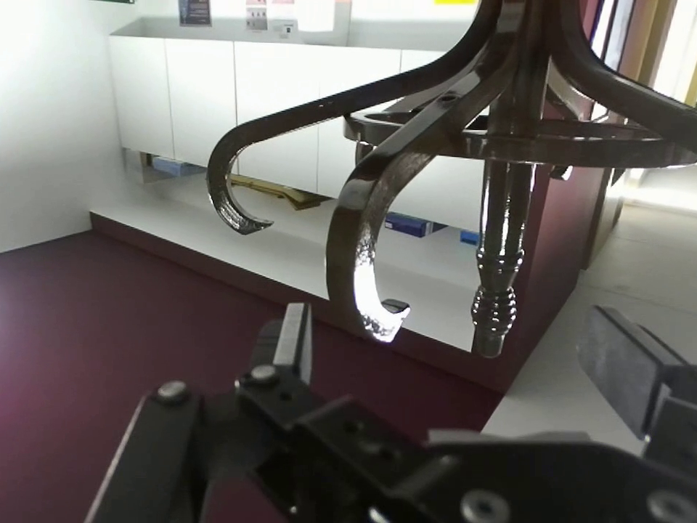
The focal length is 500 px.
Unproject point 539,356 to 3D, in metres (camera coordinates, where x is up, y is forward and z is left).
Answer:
(-0.450, 2.358, -0.908)

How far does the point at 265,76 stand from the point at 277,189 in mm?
607

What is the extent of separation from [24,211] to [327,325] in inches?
87.12

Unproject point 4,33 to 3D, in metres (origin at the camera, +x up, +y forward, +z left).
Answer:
(1.324, 2.886, 1.997)

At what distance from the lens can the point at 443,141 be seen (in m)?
0.286

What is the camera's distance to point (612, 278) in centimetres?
331.0

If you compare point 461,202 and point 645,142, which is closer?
point 645,142

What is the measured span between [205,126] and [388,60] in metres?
1.334

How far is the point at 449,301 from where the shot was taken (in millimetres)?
2436

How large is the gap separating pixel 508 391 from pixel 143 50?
294.7cm

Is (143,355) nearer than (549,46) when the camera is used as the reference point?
No

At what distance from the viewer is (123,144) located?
11.746 feet

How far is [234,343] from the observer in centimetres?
232.7

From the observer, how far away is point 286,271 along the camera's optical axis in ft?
8.891

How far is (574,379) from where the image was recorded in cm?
220.2

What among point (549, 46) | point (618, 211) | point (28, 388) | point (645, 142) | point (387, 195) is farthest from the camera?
point (618, 211)

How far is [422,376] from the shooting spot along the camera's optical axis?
2177 millimetres

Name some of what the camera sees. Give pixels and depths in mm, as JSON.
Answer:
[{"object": "curved hooks", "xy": [343, 253], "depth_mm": 232}]
